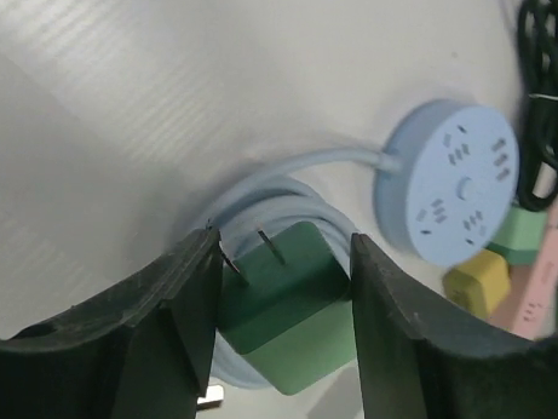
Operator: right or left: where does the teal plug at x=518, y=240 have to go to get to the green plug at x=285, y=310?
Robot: Left
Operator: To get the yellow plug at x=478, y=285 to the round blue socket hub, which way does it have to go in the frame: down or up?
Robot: Up
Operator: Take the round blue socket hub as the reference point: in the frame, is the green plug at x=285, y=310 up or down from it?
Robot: Down
